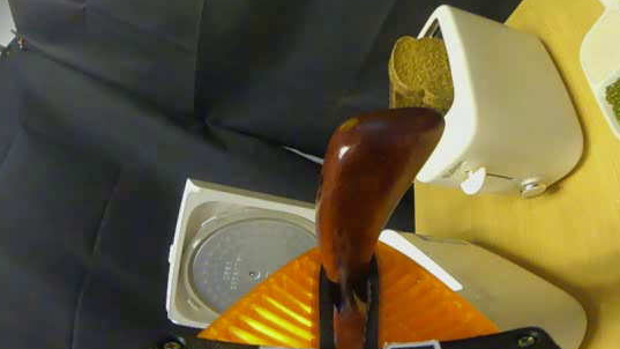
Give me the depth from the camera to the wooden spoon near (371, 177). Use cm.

8.6 cm.

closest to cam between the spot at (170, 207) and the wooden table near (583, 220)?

The wooden table near (583, 220).

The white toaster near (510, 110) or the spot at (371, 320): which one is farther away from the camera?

The white toaster near (510, 110).

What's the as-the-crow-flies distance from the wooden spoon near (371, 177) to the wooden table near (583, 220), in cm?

36.7 cm.

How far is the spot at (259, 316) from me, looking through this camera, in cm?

10.2 cm.

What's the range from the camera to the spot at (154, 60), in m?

0.910 m.

